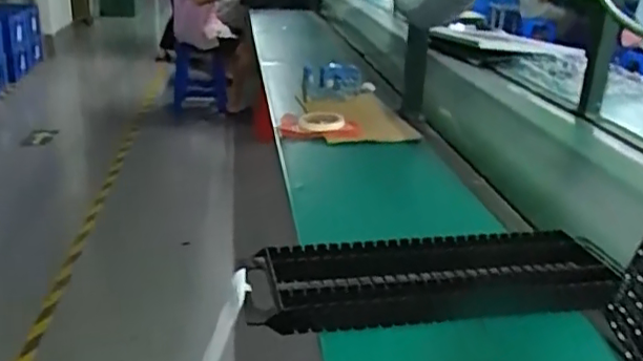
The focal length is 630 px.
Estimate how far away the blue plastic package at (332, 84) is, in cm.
151.6
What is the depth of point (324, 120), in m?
1.295
